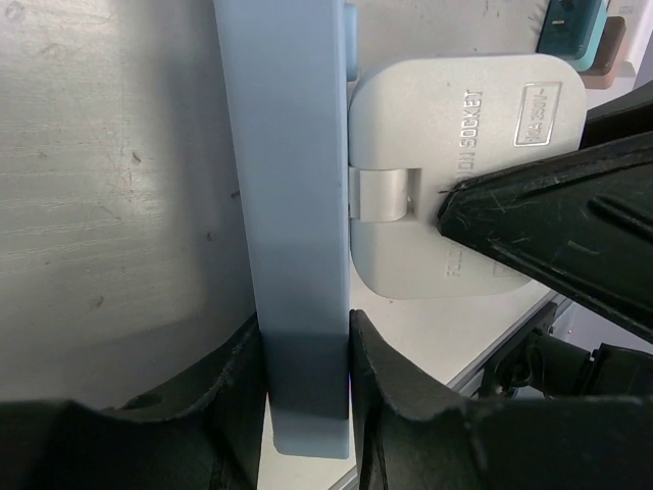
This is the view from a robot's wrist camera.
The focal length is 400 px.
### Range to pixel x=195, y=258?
122 millimeters.

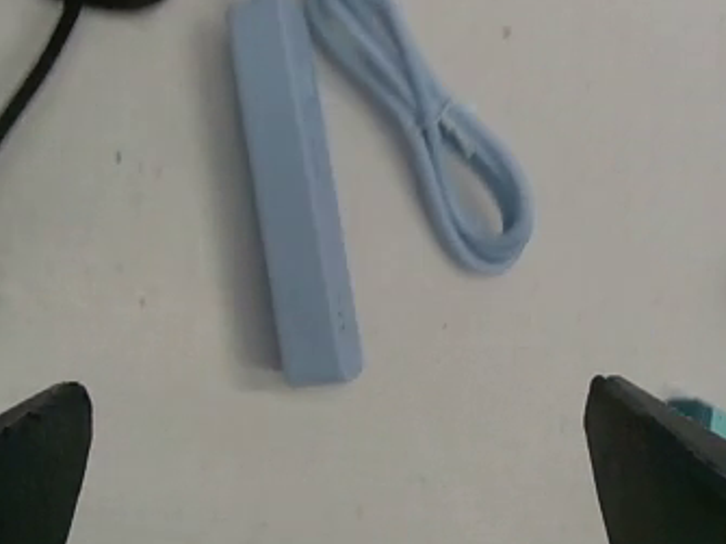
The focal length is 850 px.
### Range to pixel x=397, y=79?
429 millimeters.

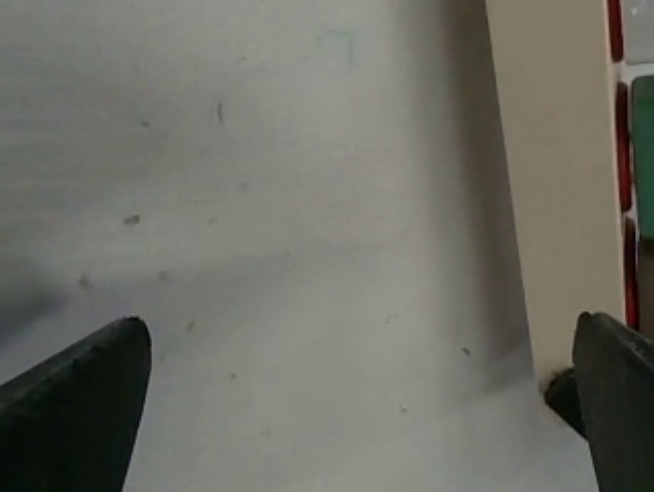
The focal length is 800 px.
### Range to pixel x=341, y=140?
200 millimeters.

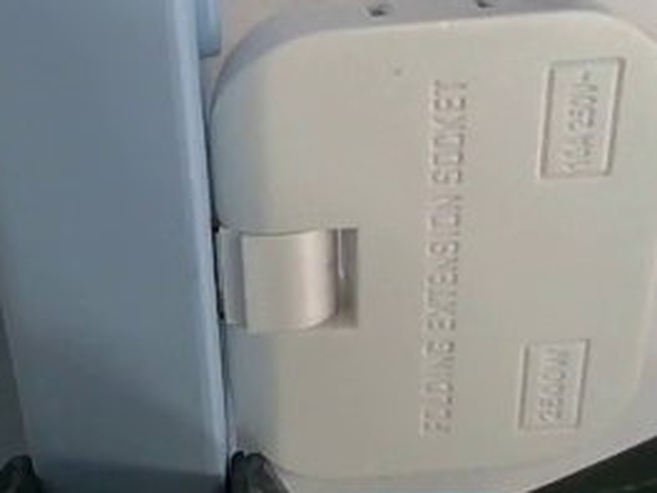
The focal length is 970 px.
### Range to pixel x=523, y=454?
143 millimeters.

